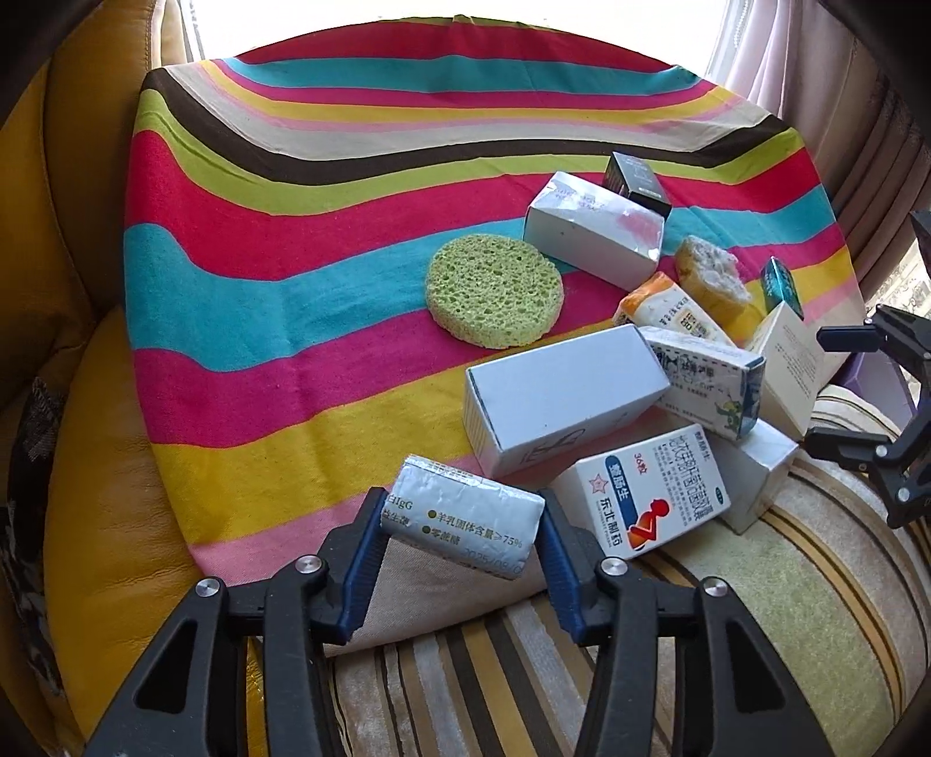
<question>Quick one: is the round green sponge at (493, 290) under 1 inch wide?
A: Yes
B: No</question>
<answer>B: No</answer>
<question>The striped velvet cushion at (447, 703) is how far from the camera in inches? No need to be exact.</question>
<answer>4 inches</answer>
<question>Camera-to-small black box at (628, 177) range?
A: 24 inches
B: 39 inches
C: 14 inches
D: 9 inches</question>
<answer>D: 9 inches</answer>
<question>In terms of distance to the camera, which is greater: the plain white carton at (576, 222) or the rainbow-striped cloth at (302, 177)?
A: the rainbow-striped cloth
B: the plain white carton</question>
<answer>A: the rainbow-striped cloth</answer>
<question>Find the distance between the plain white carton at (576, 222) and the rainbow-striped cloth at (302, 177).
A: 6 inches
B: 13 inches
C: 9 inches
D: 4 inches</question>
<answer>C: 9 inches</answer>
